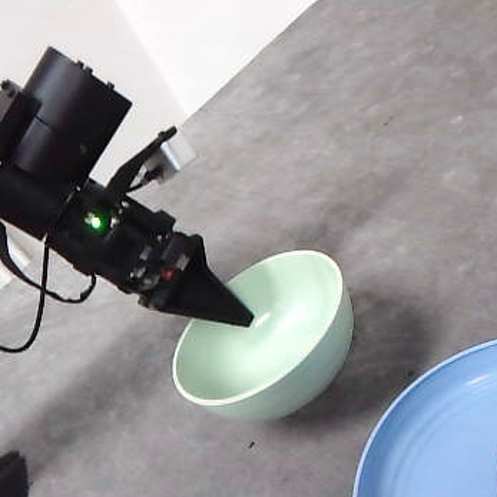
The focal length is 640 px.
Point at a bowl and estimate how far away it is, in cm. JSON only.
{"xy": [291, 368], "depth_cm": 38.6}
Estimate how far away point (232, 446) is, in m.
0.46
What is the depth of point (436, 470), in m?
0.37
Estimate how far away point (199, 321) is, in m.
0.49
